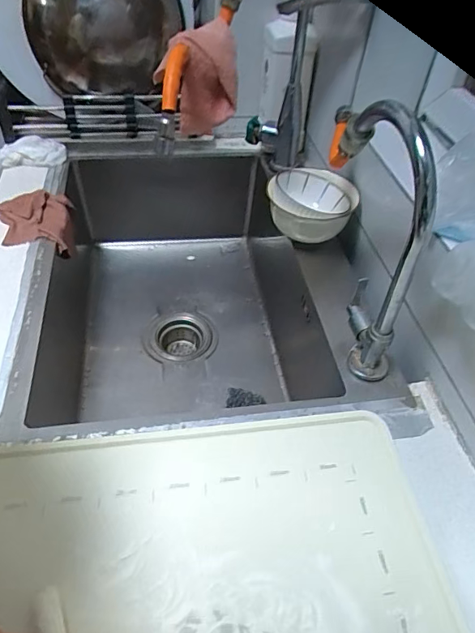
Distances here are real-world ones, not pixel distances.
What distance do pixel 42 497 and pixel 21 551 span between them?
48mm

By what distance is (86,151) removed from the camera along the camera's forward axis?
0.85 meters

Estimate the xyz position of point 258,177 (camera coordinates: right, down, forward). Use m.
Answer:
(0.043, -0.289, 0.962)

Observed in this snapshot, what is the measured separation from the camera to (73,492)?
1.429 feet

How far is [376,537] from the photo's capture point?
426 millimetres

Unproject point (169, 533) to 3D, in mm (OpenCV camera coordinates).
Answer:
(-62, 196, 418)

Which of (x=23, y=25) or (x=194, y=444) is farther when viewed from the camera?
(x=23, y=25)

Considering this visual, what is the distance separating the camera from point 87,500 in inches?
17.04

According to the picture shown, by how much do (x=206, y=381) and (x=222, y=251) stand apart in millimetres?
334

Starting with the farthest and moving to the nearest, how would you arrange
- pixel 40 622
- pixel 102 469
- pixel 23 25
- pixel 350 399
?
1. pixel 23 25
2. pixel 350 399
3. pixel 102 469
4. pixel 40 622

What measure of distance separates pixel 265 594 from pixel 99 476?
0.18 m

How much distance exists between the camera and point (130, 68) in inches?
31.15

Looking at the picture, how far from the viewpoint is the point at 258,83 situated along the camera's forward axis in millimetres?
865

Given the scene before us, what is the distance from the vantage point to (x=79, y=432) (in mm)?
477

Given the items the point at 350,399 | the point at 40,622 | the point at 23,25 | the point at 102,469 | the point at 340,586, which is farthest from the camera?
the point at 23,25

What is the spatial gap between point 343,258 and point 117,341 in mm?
419

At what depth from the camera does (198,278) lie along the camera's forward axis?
0.92 m

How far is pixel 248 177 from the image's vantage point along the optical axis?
98.7cm

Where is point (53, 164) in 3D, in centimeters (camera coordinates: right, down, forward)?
(-32.6, -26.9, 82.4)

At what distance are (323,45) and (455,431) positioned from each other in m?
0.63

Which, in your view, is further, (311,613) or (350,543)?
(350,543)

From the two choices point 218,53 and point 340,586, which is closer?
point 340,586

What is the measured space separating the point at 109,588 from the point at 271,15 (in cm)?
83.6
